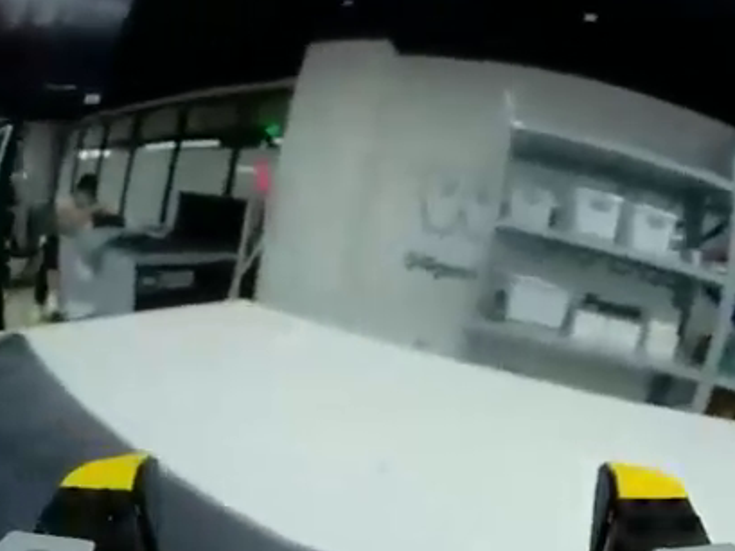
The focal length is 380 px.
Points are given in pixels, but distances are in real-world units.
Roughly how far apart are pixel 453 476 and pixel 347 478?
5.37 inches

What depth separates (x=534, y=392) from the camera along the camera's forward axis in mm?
784

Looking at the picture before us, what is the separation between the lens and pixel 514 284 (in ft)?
7.478

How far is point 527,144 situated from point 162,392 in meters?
2.457

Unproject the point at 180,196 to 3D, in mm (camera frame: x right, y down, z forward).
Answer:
(-2023, -878, 3731)

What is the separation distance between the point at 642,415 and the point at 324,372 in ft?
2.466

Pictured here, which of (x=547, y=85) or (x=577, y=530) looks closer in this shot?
(x=577, y=530)

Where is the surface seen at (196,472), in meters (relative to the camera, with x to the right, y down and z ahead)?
(-0.178, 0.205, 0.330)

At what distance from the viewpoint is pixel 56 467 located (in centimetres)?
24.5

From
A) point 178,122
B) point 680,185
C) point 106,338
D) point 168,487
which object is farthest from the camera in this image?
point 178,122

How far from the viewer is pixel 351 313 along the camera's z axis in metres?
3.070

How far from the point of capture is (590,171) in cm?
233.1

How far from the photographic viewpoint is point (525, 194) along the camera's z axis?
221.1cm

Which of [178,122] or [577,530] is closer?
[577,530]

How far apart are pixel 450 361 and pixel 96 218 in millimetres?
2640

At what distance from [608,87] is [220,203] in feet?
12.055

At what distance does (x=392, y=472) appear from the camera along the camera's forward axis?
16.14 inches

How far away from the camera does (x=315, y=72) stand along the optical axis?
10.374 feet

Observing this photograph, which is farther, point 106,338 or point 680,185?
point 680,185

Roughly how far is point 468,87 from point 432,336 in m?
2.067

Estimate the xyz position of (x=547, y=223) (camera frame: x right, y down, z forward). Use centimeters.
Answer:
(112.0, -33.4, 218.2)

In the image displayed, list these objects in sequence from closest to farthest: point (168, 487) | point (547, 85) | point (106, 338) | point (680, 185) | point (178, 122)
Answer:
point (168, 487) < point (106, 338) < point (680, 185) < point (547, 85) < point (178, 122)

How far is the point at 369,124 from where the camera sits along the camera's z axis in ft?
9.970
